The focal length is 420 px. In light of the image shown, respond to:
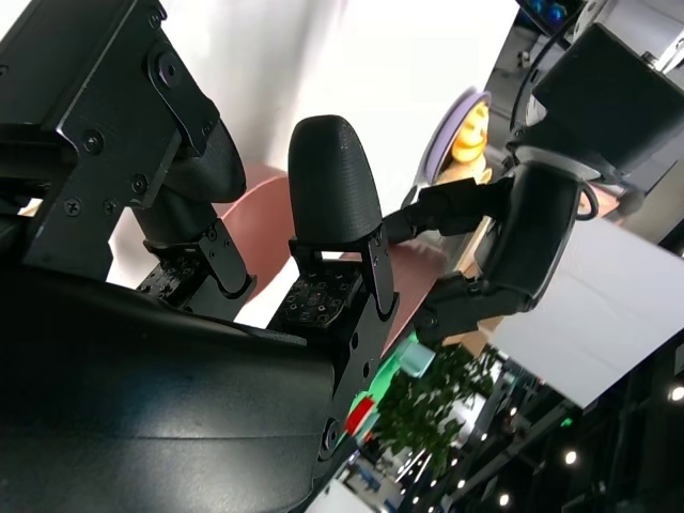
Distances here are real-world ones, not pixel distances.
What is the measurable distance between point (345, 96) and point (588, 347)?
209.4 cm

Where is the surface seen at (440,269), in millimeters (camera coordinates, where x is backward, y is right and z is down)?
(-278, 63, 7)

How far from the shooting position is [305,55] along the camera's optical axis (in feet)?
1.044

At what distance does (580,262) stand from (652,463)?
198.8 cm

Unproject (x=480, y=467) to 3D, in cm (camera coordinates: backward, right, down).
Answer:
(-430.5, 139.7, 215.0)

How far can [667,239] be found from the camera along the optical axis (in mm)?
3691

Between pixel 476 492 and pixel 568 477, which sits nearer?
pixel 568 477

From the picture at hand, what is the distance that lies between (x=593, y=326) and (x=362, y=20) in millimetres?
2068

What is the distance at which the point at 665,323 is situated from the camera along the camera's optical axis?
1832 millimetres

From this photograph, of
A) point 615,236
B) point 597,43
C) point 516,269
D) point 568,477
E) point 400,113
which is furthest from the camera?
point 568,477

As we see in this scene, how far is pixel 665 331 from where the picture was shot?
1.843m

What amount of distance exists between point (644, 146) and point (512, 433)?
4.822m

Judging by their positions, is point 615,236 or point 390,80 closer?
point 390,80

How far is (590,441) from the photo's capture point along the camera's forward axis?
3.587 m

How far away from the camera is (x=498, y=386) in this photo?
4.356 m

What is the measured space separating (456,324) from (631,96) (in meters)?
0.163

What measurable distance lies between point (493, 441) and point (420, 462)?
0.884 meters

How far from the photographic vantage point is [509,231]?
25.4 cm

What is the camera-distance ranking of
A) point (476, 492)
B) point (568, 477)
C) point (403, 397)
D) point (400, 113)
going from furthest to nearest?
point (476, 492)
point (568, 477)
point (403, 397)
point (400, 113)

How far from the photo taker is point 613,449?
328.3cm

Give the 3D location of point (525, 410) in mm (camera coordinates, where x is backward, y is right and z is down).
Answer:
(-4294, 1852, 1560)

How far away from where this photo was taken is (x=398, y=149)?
0.601 m

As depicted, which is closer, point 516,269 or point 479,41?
point 516,269
